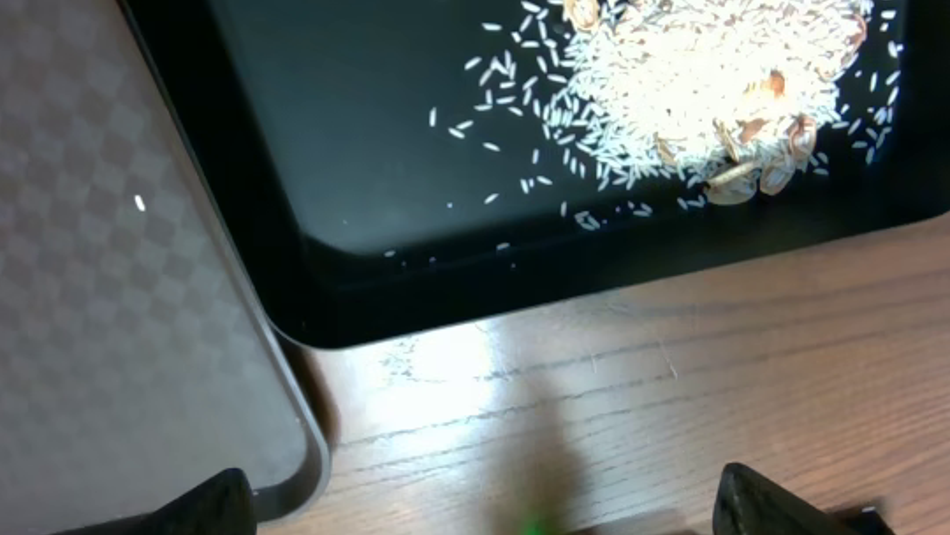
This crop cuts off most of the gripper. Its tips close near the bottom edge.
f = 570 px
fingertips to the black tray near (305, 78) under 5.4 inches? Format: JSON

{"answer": false}

